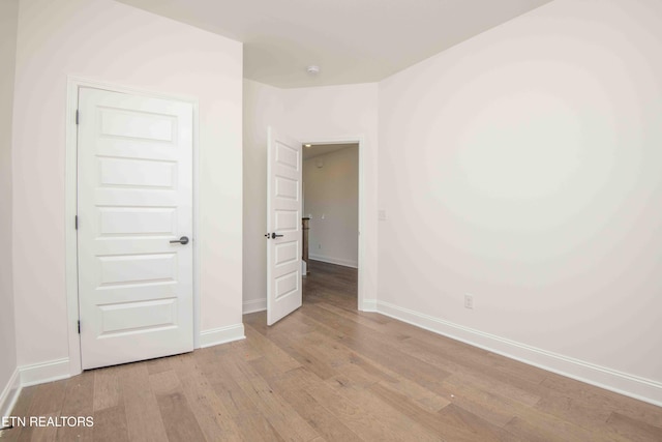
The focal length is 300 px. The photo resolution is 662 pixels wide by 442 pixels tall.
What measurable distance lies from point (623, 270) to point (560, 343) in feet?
2.27

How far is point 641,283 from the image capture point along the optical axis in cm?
199

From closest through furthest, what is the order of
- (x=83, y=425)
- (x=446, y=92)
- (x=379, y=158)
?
1. (x=83, y=425)
2. (x=446, y=92)
3. (x=379, y=158)

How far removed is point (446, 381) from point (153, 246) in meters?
2.49

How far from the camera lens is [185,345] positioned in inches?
101

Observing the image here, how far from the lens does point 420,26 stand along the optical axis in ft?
8.64

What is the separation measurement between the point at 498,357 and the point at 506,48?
2650mm

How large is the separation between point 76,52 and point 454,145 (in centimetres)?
323

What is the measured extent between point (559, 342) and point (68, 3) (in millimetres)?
4430

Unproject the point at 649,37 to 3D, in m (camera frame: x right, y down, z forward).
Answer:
(2.07, -1.19, 1.95)

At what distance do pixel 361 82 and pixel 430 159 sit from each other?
4.61 ft

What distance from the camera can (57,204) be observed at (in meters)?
2.15

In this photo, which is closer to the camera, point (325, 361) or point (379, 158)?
point (325, 361)

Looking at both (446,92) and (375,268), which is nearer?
(446,92)

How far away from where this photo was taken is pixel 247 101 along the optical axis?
369 centimetres

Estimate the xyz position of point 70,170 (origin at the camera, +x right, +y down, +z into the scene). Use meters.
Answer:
(-1.89, -0.37, 2.19)

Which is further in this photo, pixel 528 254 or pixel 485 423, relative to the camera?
pixel 528 254

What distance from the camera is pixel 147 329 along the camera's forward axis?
8.01 feet

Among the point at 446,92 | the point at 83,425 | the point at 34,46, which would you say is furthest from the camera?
the point at 446,92

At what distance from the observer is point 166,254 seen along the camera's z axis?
2.51m

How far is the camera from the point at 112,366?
7.64 ft

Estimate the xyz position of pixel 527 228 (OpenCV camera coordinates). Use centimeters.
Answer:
(163, 6, 250)

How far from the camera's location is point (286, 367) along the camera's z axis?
233 cm
